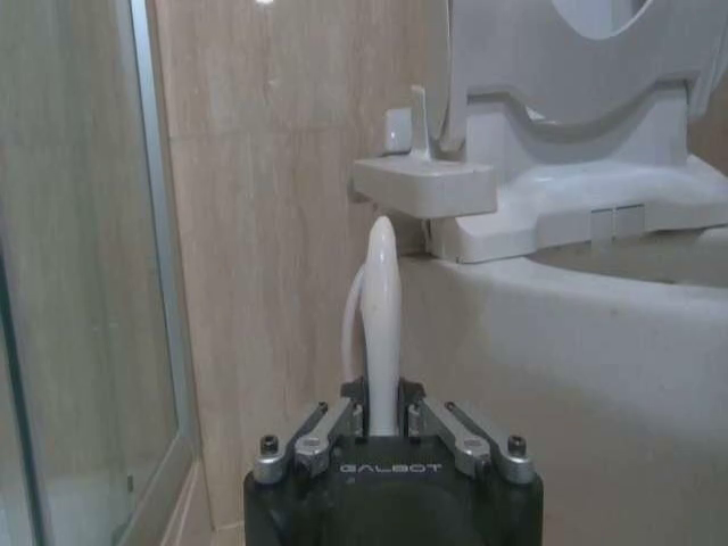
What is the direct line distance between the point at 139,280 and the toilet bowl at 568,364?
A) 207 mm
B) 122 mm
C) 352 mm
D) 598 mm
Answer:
D
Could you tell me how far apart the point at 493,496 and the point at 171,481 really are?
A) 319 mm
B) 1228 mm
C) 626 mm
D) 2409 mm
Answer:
C
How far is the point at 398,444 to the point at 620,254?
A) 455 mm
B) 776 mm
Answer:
A
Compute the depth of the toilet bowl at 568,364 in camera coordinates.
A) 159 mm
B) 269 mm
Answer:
B
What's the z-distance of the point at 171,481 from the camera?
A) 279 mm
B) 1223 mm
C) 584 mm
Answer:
C
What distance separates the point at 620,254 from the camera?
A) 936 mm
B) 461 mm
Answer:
B
